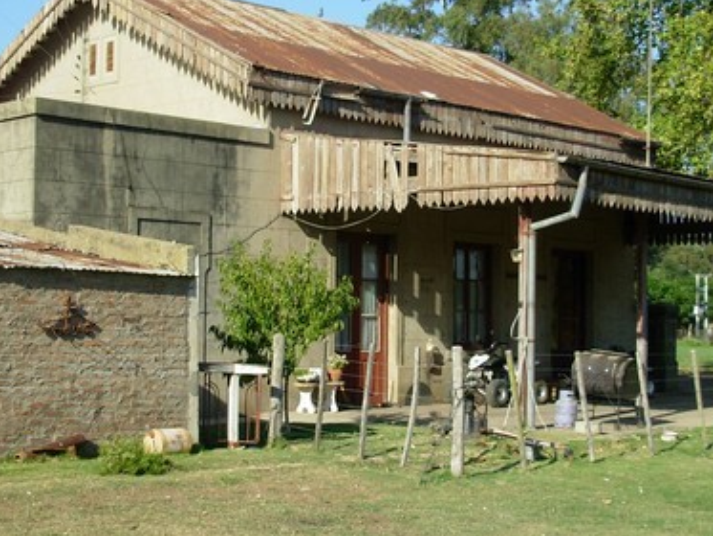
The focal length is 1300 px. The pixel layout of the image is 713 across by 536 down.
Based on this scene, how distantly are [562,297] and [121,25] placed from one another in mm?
9113

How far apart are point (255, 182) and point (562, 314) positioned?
7.65m

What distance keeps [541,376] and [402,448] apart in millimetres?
8241

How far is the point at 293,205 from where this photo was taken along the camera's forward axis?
727 inches

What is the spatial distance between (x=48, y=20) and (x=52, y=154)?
5.81 metres

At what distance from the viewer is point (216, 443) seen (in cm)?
1507

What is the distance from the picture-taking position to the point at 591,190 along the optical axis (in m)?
15.6

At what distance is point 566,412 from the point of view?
16.1 meters

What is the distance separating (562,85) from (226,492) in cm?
2360

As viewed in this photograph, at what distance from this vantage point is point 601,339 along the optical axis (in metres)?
24.1

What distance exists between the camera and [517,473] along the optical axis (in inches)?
508

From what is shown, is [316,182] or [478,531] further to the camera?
[316,182]

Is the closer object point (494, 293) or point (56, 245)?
point (56, 245)

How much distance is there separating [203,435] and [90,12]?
29.1ft

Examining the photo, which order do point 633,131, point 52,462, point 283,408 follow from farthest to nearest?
point 633,131 → point 283,408 → point 52,462

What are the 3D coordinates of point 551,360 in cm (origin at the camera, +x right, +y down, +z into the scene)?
(345, 164, 2302)

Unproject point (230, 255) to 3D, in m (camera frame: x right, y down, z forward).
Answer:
(-1.72, -0.17, 17.81)

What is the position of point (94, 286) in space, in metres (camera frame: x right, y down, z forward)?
(-2.77, 0.19, 13.78)

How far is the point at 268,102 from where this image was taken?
18.5 meters

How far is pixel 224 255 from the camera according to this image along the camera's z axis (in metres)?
17.9

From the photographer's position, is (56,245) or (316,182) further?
(316,182)

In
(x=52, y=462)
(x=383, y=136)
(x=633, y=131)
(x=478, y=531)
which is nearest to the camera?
(x=478, y=531)

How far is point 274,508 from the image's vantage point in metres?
10.6
